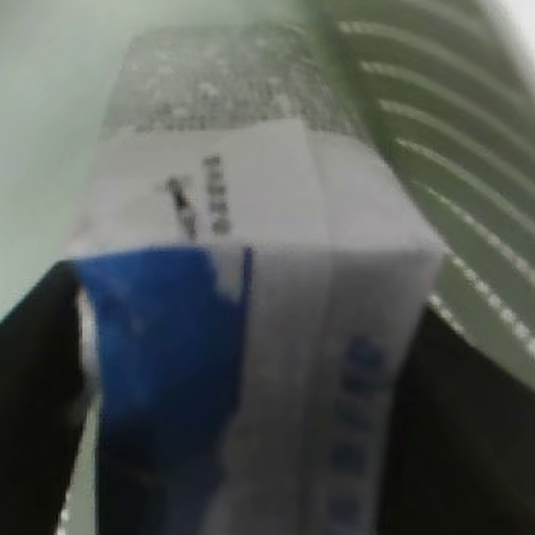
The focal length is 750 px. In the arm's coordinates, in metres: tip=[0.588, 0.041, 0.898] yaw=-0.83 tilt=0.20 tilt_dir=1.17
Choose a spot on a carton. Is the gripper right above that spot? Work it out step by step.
Carton: at (235, 284)
Going straight down, the gripper lands at: (215, 321)
Gap right in the image ≈ 0.005 m
Gap up in the image ≈ 0.021 m
Image right, in the arm's axes = (cos(yaw), sin(yaw)) = (cos(-0.83), sin(-0.83)) = (0.675, -0.738)
Image up, in the arm's axes = (-sin(yaw), cos(yaw)) = (0.738, 0.675)
Move = gap right × image right + gap up × image up = 0.005 × (0.675, -0.738) + 0.021 × (0.738, 0.675) = (0.019, 0.010) m
Target = tip + move = (0.588, 0.041) + (0.019, 0.010) = (0.607, 0.051) m
Length of the move = √(0.019² + 0.010²) = 0.021 m
Lined up (within 0.02 m)? 0.021 ≥ 0.02, so no
